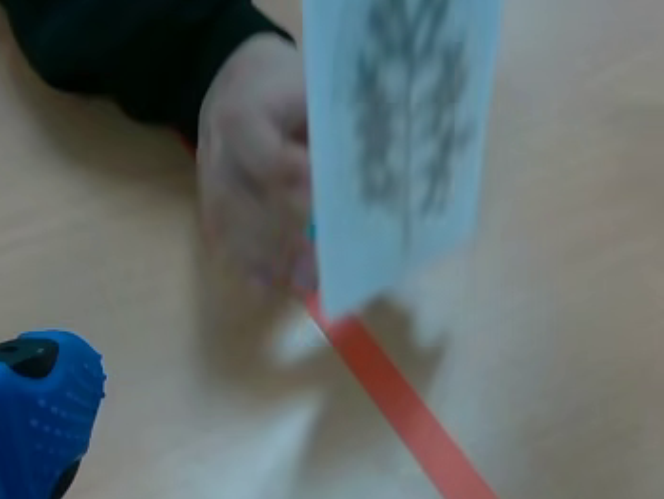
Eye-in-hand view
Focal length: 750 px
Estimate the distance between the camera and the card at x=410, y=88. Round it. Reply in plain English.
The card at x=410, y=88 sits about 27 centimetres away.

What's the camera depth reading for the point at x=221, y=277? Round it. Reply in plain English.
I'd say 37 centimetres.

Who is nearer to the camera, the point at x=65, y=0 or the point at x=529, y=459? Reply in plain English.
Looks like the point at x=529, y=459.

